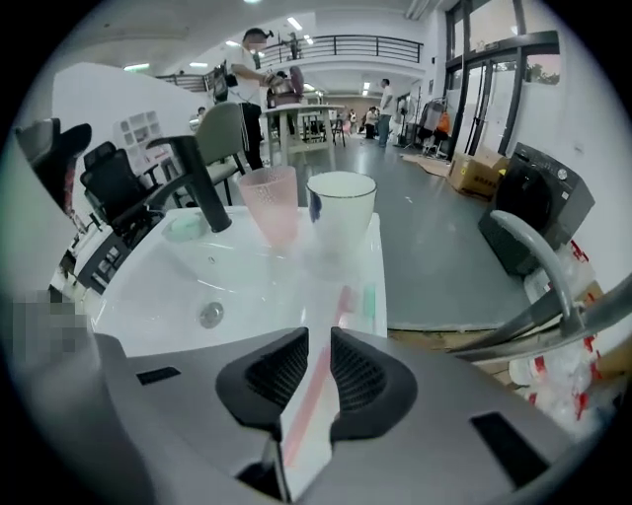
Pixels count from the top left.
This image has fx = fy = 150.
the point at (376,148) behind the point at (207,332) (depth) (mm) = 2873
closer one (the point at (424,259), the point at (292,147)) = point at (424,259)
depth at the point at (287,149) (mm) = 1029
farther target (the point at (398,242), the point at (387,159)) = point at (387,159)
